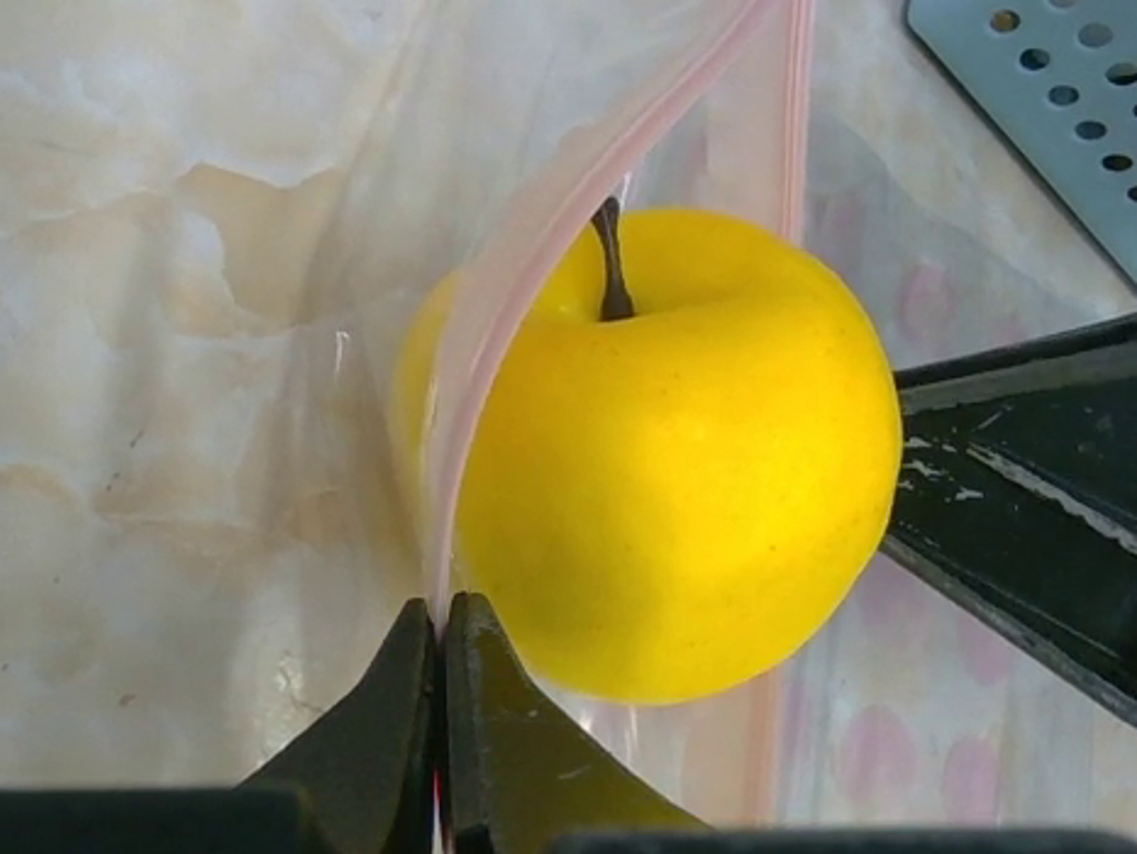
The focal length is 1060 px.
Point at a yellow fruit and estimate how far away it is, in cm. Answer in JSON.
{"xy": [679, 484], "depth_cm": 14.0}
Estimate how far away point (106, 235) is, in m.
0.17
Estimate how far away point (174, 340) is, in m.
0.17
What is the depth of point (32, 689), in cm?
15.8
